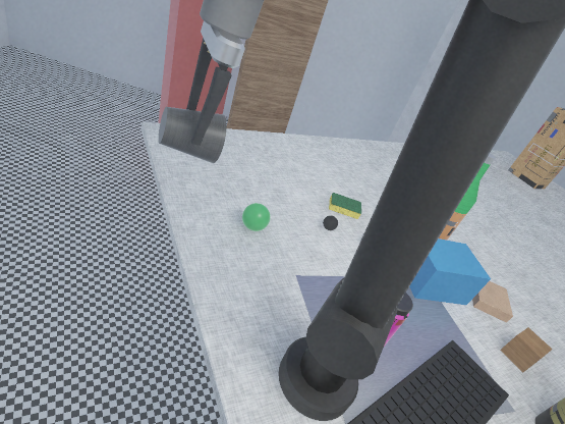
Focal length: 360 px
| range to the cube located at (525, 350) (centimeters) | 76 |
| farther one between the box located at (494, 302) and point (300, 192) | point (300, 192) |
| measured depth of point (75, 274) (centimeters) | 158 |
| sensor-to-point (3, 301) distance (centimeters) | 139 |
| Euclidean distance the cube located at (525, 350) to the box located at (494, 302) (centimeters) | 14 |
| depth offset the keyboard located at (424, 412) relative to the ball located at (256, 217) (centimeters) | -22 |
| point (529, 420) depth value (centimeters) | 68 |
